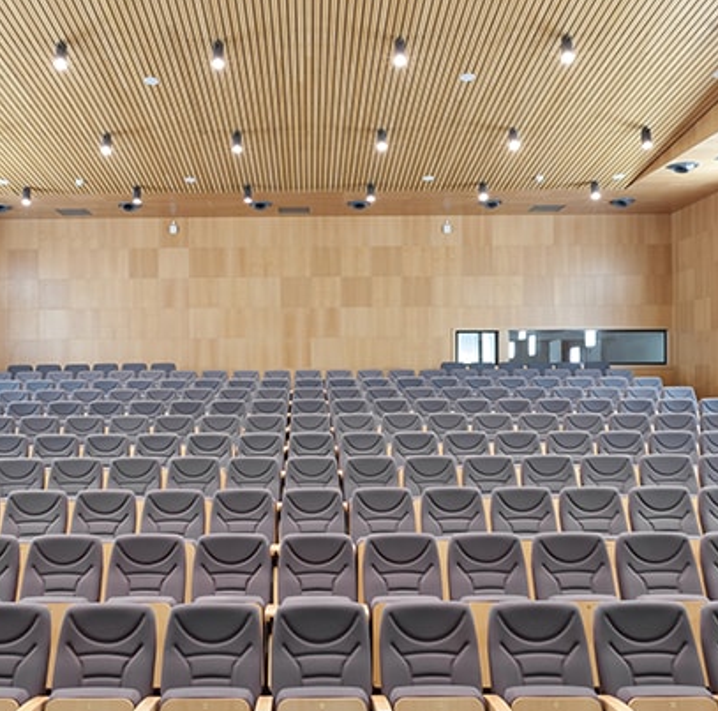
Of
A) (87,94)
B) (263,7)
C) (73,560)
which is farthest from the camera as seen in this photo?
(87,94)

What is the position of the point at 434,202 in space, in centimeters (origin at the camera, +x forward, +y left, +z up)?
(1530, -127, 259)

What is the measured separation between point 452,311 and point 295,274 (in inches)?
113

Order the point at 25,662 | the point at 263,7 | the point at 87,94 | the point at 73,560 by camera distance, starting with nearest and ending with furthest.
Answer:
1. the point at 25,662
2. the point at 73,560
3. the point at 263,7
4. the point at 87,94

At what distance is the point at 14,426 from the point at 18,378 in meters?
4.93

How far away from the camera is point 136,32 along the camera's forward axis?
352 inches

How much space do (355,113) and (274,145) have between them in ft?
4.88

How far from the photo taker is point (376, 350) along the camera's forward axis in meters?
16.2

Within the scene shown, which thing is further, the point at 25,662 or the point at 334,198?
the point at 334,198

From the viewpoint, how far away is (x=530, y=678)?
12.8 feet

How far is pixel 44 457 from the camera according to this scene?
7.56 meters

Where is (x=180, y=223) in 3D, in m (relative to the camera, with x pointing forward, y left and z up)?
(16.06, 3.19, 2.37)

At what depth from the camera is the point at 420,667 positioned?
3.90 m

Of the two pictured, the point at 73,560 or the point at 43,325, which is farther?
the point at 43,325

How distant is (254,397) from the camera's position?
459 inches

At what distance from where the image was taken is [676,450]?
816 cm

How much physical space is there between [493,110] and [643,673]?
27.8 ft

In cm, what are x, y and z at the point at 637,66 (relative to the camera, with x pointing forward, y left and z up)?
(1001, -304, 316)

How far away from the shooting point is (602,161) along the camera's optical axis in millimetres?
12978

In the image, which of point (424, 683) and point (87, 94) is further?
point (87, 94)

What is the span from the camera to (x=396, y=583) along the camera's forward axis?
4895mm

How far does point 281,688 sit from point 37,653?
1061mm

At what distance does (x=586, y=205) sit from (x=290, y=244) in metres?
5.18
